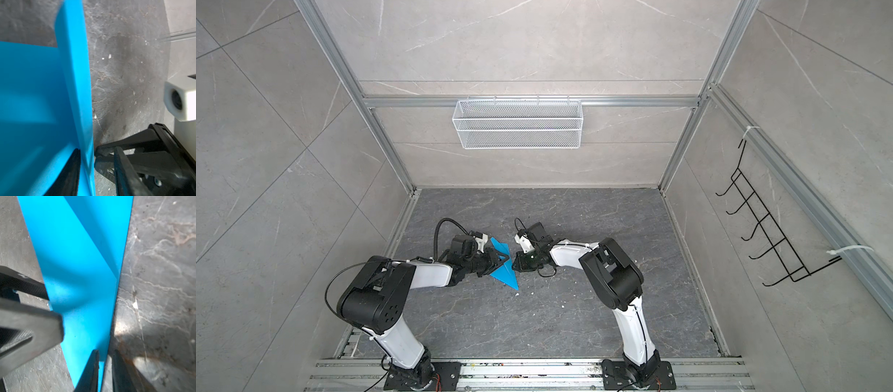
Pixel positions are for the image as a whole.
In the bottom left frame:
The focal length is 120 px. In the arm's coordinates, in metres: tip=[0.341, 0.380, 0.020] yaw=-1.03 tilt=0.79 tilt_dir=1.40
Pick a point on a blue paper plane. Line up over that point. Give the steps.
Blue paper plane: pixel (82, 251)
Spot straight below the gripper: (108, 353)
Gap right in the image ≈ -0.010 m
Gap up in the image ≈ 0.073 m
Image right, in the arm's axes = (cos(yaw), sin(yaw)) = (cos(-1.03), sin(-1.03)) = (0.515, -0.857)
Image up, in the arm's axes = (-sin(yaw), cos(yaw)) = (0.857, 0.515)
Move = gap right · image right + gap up · image up = -0.010 · (0.515, -0.857) + 0.073 · (0.857, 0.515) = (0.057, 0.046) m
Target = tip + move = (0.341, 0.380) + (0.057, 0.046) = (0.398, 0.426) m
Distance to move = √(0.057² + 0.046²) = 0.073 m
Lined up to begin with (within 0.02 m)? 0.073 ≥ 0.02, so no
